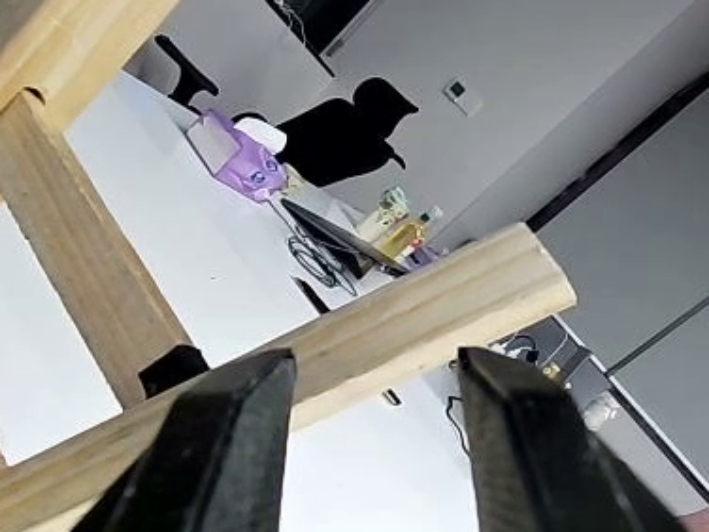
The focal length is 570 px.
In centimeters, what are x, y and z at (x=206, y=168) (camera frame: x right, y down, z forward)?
(-18.6, -12.1, 76.3)

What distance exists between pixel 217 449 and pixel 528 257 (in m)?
0.080

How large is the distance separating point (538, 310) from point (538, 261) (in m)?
0.011

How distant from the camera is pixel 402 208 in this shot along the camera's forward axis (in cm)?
121.2

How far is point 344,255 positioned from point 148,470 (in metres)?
0.892

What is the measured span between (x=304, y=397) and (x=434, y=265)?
1.61 inches

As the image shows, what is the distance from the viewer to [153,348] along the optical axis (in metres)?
0.154

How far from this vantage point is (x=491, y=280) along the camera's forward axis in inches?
4.77

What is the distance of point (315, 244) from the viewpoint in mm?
885

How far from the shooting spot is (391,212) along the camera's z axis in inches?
47.38

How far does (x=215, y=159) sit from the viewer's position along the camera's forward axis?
0.777m

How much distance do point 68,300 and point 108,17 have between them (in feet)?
0.309

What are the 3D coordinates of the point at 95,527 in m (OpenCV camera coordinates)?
(-0.027, 0.028, 0.060)

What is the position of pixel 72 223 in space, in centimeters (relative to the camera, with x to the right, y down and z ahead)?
(-8.0, -1.1, 17.4)

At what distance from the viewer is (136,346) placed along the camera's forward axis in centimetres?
15.6

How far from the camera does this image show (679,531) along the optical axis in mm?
58

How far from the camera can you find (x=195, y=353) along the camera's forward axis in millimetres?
155
